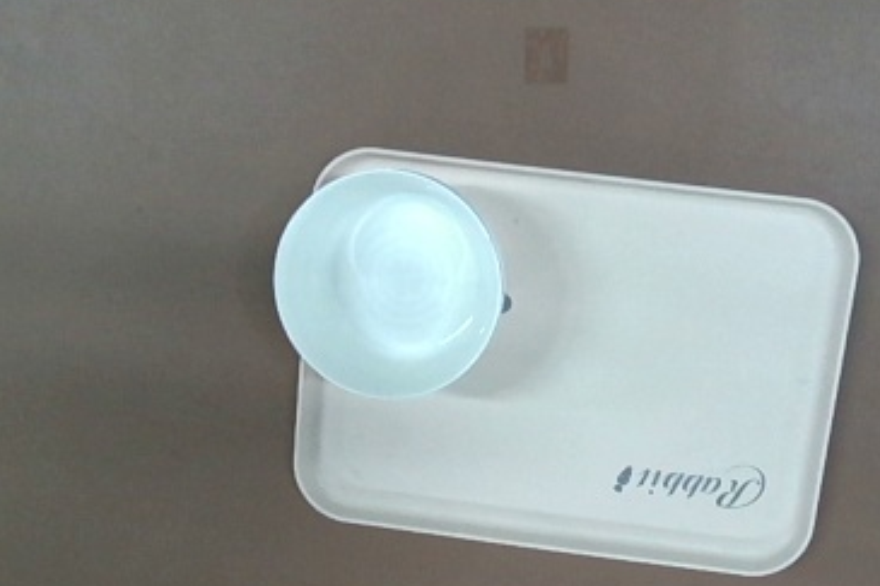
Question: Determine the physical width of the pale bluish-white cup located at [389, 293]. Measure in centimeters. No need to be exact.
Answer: 12cm

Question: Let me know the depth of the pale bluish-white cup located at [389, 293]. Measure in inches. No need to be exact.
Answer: 21in

